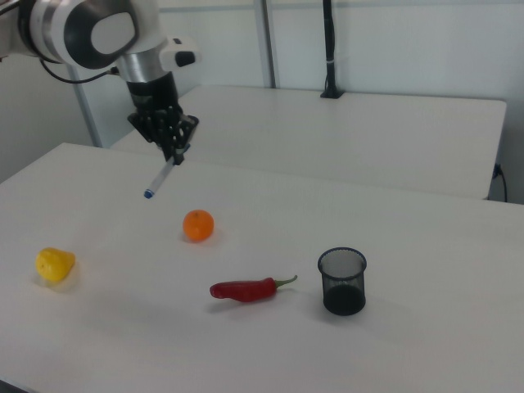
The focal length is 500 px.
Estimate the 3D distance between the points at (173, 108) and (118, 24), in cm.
18.4
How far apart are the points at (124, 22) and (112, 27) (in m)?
0.019
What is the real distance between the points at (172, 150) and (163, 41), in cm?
20.1
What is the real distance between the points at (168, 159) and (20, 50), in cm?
29.8
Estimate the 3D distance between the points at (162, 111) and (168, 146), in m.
0.086
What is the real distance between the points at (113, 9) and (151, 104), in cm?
17.4
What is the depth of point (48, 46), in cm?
65.0
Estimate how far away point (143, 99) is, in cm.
78.3
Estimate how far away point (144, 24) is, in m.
0.707
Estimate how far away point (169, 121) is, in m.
0.830
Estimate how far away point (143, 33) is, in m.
0.713
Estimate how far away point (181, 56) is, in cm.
76.2
